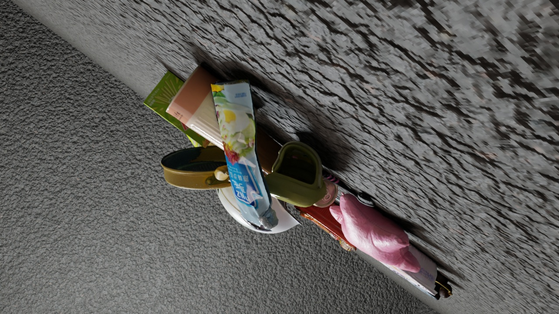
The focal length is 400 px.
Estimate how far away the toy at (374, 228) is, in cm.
70.3
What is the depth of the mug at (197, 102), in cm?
59.1
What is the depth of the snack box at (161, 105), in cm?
83.8
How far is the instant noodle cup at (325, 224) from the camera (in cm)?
105.8
